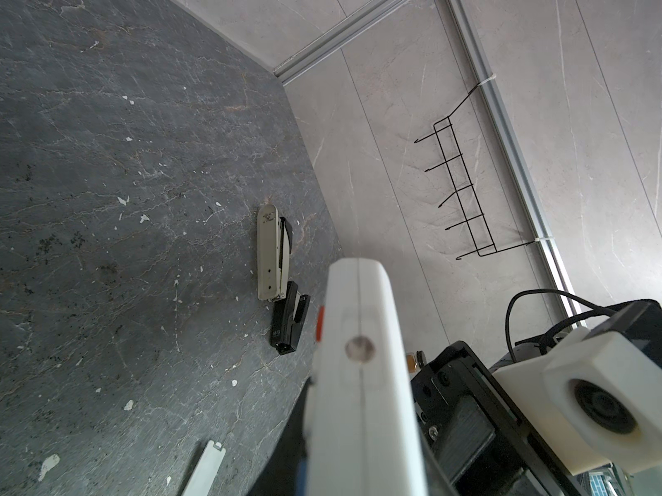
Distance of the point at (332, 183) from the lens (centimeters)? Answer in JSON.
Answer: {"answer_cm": 81.7}
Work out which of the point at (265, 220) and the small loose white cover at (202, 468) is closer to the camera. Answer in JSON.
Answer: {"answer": "small loose white cover at (202, 468)"}
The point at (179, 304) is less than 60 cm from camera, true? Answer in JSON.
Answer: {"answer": true}
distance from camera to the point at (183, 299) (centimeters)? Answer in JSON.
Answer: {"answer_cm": 32.6}
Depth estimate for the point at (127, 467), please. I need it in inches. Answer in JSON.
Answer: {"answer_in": 9.6}
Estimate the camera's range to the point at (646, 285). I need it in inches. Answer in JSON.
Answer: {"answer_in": 22.3}
